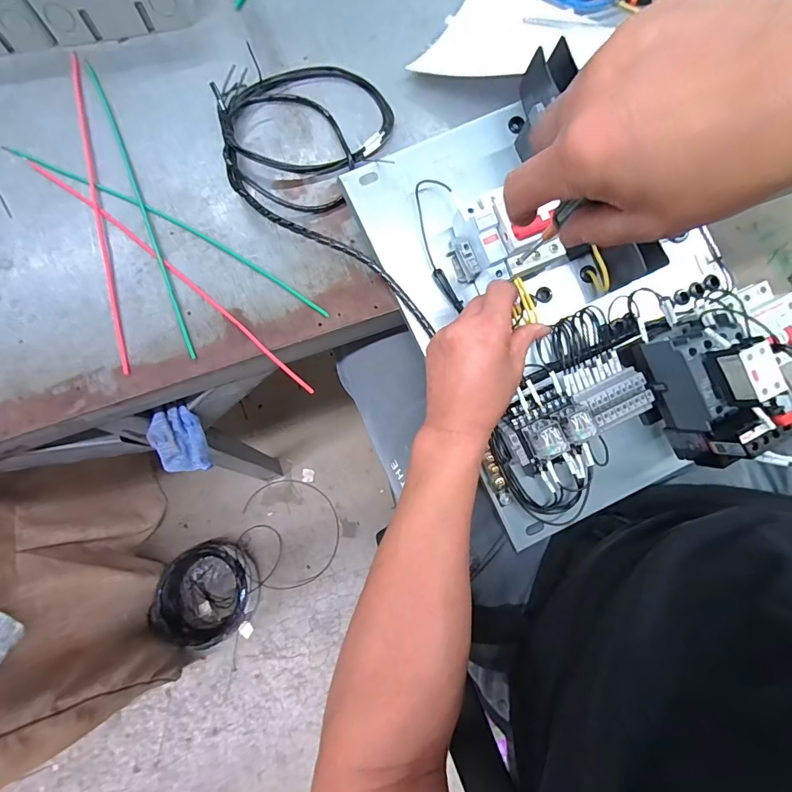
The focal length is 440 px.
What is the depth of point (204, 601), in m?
0.87
